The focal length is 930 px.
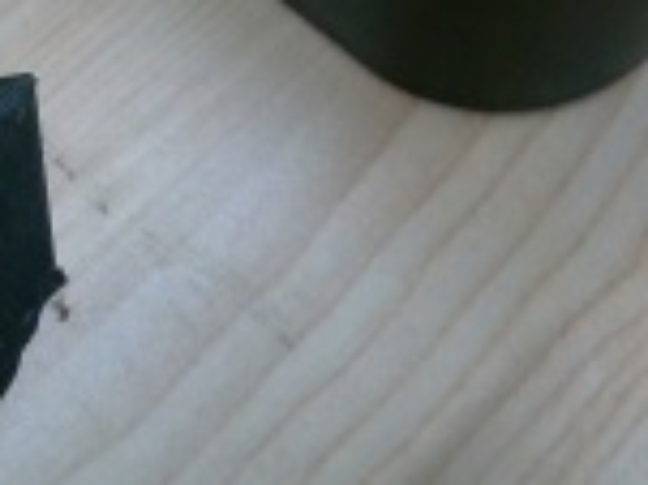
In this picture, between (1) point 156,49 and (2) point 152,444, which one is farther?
(1) point 156,49

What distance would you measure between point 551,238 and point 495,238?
0.035ft

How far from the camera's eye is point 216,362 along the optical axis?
17.3cm

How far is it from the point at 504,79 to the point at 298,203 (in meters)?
0.047

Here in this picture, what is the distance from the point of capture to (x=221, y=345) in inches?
6.86

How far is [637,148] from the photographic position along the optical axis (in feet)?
0.611

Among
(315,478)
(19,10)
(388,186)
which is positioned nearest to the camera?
(315,478)

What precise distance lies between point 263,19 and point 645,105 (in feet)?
0.274

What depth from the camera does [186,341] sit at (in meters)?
0.175

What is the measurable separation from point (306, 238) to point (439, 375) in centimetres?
3.6

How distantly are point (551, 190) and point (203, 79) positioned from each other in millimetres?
76

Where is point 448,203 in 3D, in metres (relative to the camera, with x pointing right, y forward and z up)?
(0.024, 0.184, 0.008)

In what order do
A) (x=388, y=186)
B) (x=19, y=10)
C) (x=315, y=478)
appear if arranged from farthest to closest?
(x=19, y=10) → (x=388, y=186) → (x=315, y=478)

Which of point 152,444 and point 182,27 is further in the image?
point 182,27

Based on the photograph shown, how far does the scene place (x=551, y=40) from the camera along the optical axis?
167 mm

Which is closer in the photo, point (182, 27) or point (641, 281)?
point (641, 281)

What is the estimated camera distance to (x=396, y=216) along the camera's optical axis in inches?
7.21

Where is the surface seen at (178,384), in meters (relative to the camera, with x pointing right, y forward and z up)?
(-0.026, 0.172, -0.025)

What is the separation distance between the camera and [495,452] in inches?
6.47

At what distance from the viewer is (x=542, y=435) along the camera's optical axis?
165 mm

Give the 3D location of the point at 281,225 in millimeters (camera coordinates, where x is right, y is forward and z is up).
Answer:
(-8, 183, 4)

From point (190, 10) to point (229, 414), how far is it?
0.091m

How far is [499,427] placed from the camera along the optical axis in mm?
166
